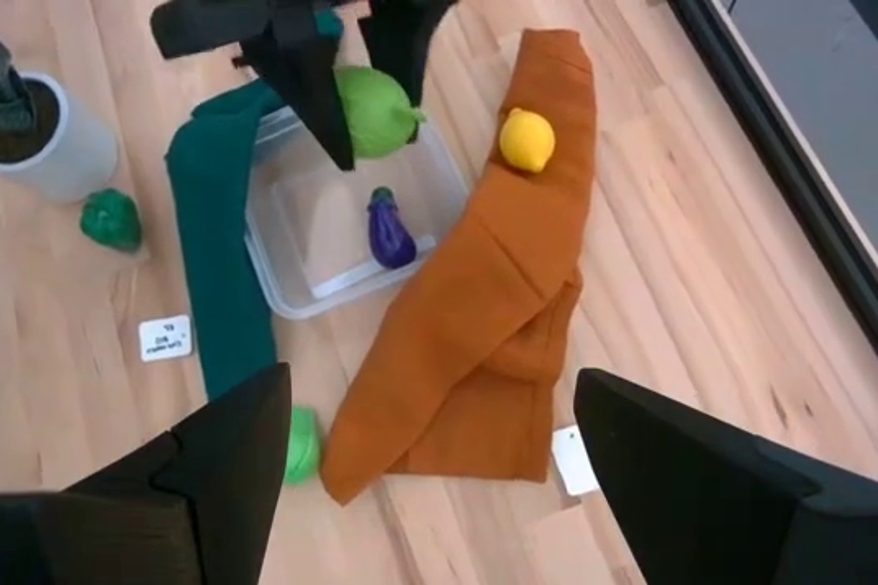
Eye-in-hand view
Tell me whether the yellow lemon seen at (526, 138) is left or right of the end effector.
Right.

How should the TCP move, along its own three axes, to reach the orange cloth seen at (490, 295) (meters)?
0.071 meters right / 0.078 meters down / 0.269 meters forward.

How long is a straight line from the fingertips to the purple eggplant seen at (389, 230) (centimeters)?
33.3 centimeters.

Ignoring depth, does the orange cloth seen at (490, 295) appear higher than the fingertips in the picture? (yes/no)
Yes.

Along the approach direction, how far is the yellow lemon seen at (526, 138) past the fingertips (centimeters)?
35.8 centimeters.

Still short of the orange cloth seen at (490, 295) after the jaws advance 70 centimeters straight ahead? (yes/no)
No.

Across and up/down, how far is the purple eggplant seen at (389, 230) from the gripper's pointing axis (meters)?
0.003 meters left / 0.043 meters down.

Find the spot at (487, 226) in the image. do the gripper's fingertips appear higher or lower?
Lower.

